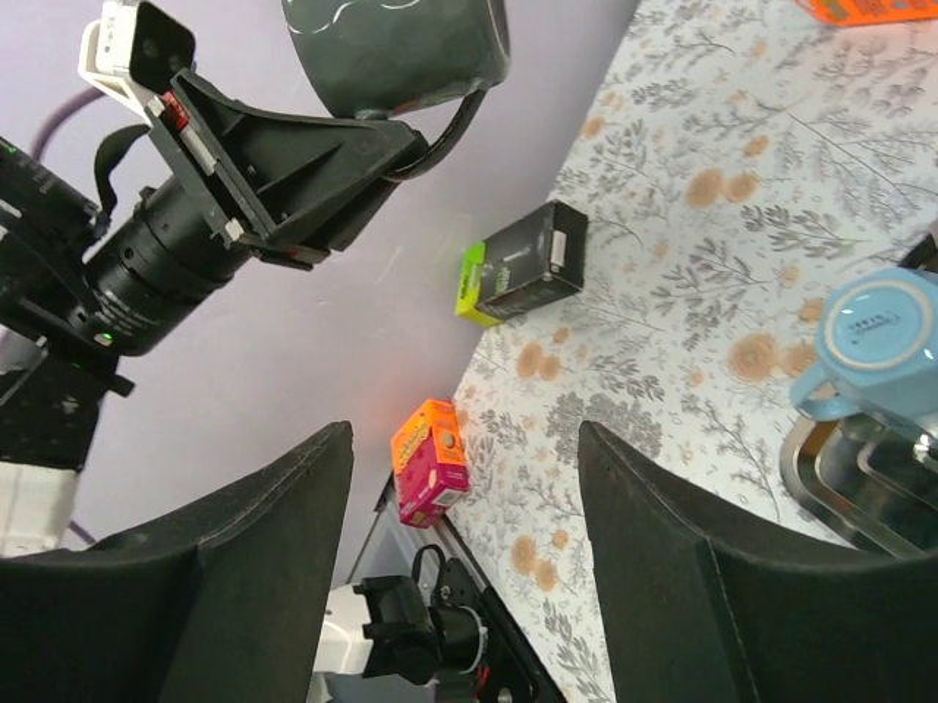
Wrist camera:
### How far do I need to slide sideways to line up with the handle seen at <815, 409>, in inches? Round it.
right 9

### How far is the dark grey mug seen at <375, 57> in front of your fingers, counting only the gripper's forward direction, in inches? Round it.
7

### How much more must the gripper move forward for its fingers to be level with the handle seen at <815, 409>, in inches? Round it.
5

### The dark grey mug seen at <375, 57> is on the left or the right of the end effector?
left

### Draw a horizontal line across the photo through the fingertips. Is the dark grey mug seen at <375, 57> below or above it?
above

